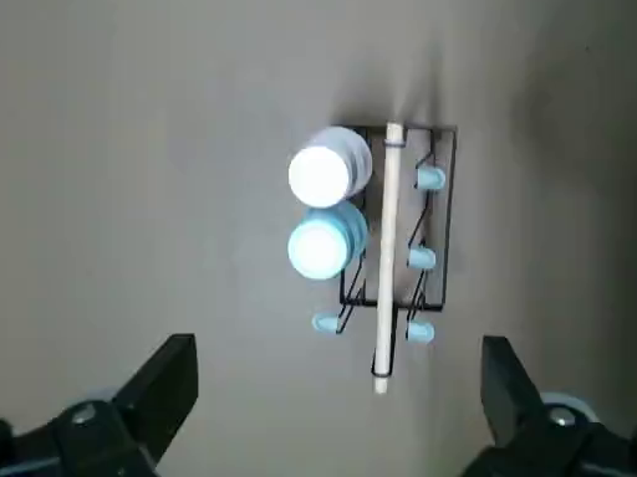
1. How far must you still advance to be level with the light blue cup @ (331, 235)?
Approx. 11.0 in.
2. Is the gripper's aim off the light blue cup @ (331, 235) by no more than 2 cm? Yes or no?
No
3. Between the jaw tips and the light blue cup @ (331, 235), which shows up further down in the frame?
The jaw tips.
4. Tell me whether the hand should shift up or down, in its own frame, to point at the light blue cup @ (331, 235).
Down.
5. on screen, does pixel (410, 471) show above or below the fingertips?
Below.
